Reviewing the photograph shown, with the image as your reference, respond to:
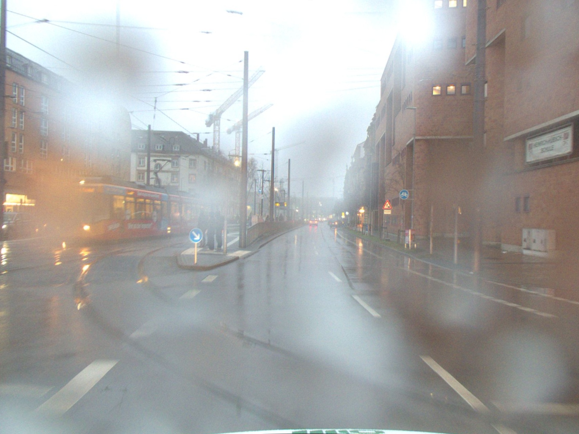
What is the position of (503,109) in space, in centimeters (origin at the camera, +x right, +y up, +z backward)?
(1423, 679, -3834)

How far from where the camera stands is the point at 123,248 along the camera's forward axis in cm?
1726

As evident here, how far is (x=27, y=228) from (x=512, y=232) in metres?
28.4

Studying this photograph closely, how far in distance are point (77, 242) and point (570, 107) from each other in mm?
24567

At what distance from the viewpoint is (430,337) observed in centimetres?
788

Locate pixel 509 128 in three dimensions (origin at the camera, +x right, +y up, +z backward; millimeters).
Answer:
(13381, 5089, -35056)

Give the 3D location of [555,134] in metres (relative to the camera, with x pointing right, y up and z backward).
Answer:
(13.53, 3.99, -29.27)

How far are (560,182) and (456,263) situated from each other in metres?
7.80

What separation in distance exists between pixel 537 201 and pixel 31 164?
63571 millimetres

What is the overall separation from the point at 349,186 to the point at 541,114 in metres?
20.8

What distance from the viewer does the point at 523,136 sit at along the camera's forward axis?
33082mm

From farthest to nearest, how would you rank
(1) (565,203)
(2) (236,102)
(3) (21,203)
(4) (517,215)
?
(3) (21,203), (4) (517,215), (1) (565,203), (2) (236,102)

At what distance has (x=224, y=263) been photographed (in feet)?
58.3

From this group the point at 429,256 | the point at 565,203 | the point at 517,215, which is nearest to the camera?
the point at 565,203

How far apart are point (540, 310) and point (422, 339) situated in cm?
462

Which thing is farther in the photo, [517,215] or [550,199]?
[517,215]

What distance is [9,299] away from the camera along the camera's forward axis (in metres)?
10.3

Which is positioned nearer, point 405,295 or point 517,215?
point 517,215

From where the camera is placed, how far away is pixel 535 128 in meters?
31.0

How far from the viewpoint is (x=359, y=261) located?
49186mm

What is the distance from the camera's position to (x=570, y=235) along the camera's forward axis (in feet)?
89.2

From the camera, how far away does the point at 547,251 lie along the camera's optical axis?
28.5 m
